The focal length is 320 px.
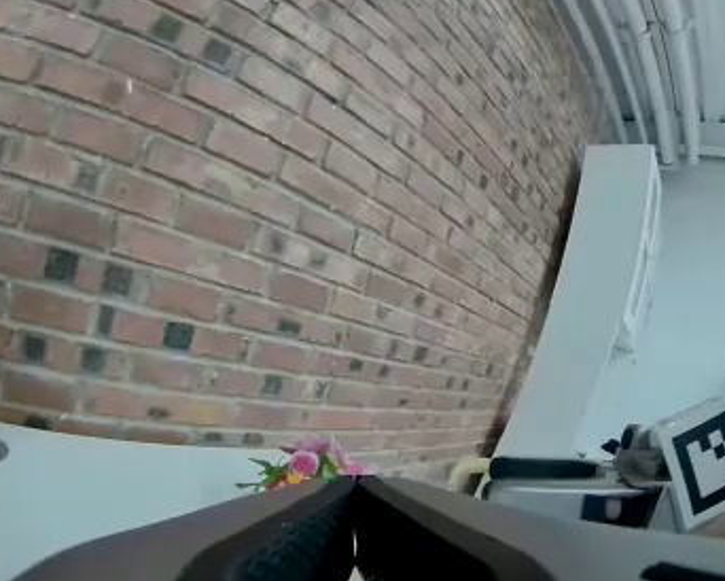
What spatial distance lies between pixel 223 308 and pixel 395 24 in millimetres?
647

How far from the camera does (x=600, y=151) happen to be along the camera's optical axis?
1.050 m

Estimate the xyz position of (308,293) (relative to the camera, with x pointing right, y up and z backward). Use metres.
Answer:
(-0.095, -0.005, -0.554)

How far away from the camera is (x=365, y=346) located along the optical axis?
2.157ft

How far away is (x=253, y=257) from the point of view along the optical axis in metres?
0.485

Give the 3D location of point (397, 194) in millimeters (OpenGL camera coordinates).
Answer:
(71, 195, -635)

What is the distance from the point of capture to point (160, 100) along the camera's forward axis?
360mm

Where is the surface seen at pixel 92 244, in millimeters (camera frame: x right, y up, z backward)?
(-354, 66, -343)

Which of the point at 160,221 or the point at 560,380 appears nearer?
the point at 160,221

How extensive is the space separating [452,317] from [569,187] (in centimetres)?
86.4

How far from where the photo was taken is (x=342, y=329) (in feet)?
2.007

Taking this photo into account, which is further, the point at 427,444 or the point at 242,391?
the point at 427,444

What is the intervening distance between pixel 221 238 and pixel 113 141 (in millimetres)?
203

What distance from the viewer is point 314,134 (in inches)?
19.98

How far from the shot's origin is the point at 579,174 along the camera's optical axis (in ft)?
4.057

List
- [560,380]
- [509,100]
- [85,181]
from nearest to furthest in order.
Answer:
[85,181] < [509,100] < [560,380]

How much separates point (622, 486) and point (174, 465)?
1.695ft

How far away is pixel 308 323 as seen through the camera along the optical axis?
564mm

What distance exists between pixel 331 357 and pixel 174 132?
1.523 feet

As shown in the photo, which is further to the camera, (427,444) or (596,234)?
(596,234)

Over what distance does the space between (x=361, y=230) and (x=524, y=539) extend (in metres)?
0.569

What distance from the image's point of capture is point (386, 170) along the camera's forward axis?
61.0cm

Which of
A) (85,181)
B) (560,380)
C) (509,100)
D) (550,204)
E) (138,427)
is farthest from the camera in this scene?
(550,204)
